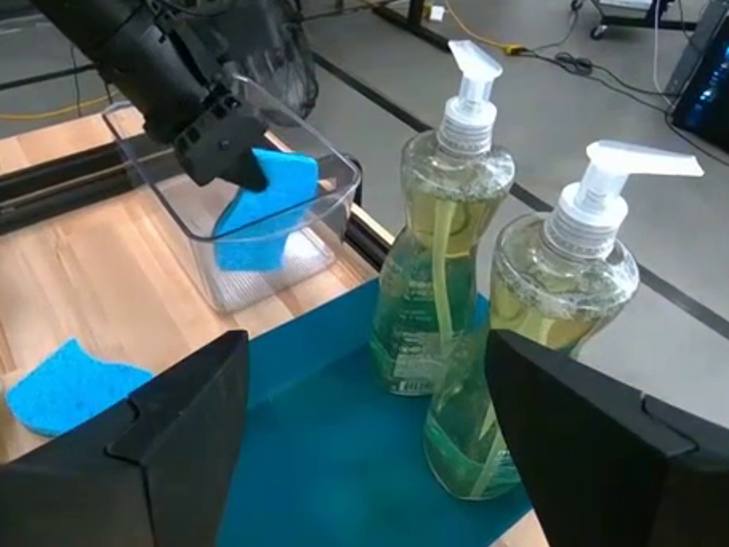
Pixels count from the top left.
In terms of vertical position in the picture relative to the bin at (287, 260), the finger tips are further down.
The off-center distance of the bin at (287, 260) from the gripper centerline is 4.4 centimetres left.
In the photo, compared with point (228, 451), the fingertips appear higher.
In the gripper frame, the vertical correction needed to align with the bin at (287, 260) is 10.2 centimetres down.
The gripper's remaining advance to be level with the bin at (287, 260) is 32.4 centimetres.
